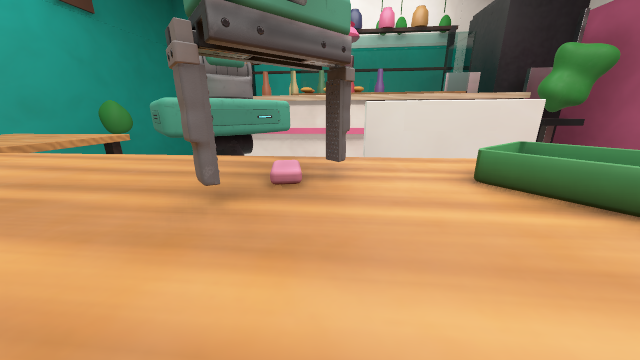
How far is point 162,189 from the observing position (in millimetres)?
196

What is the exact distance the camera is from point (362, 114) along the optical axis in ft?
7.84

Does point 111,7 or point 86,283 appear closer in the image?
point 86,283

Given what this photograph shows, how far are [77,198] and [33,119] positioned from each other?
10.879 ft

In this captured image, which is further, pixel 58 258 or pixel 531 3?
pixel 531 3

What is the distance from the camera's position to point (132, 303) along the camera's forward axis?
7.8 cm

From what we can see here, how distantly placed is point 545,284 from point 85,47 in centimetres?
406.4

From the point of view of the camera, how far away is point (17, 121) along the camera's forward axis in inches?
83.07

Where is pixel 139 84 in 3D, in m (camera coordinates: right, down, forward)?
(-2.600, -1.376, 3.357)

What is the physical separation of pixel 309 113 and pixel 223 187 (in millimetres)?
2347

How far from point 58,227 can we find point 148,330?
0.12 meters

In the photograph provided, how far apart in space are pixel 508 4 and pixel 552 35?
1.851 ft

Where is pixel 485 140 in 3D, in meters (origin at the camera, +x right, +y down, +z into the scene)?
(0.439, -0.105, 0.618)

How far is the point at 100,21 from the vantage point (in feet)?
9.20

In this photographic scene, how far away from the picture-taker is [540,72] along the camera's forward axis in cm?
234.0

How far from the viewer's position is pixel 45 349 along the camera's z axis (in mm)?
63

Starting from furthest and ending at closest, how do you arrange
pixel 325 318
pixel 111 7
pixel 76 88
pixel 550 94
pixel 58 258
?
pixel 111 7
pixel 76 88
pixel 550 94
pixel 58 258
pixel 325 318

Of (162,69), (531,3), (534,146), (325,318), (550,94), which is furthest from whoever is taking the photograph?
(162,69)

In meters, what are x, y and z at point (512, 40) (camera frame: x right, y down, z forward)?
(2.035, -1.475, 2.463)

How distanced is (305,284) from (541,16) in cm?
365.4

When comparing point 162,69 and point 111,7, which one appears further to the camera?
point 162,69

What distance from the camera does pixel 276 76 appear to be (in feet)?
13.44

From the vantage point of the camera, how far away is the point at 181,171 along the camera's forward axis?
0.26 metres
